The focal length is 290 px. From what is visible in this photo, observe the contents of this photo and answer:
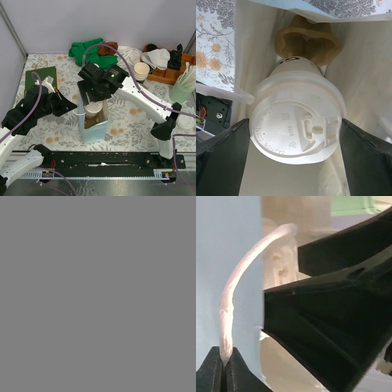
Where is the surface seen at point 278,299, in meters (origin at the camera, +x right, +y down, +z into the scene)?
(-0.009, 0.003, 0.159)

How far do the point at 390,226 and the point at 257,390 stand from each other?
156mm

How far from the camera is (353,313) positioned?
0.143 m

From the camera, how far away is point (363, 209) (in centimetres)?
67.4

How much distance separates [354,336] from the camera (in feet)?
0.486

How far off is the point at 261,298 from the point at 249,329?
0.019 meters

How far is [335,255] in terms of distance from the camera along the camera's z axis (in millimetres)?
226

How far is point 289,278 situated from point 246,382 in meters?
0.145

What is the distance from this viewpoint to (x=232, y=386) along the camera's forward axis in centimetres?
8.8

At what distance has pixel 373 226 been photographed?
0.684 feet

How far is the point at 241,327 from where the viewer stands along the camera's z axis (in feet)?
0.521

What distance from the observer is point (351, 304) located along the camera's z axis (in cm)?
14.1

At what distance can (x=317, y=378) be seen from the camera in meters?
0.161

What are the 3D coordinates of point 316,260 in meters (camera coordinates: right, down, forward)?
(0.015, -0.025, 0.233)

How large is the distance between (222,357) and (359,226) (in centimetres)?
13.8

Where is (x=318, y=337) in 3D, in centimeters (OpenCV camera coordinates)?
(1.2, 2.3, 15.7)
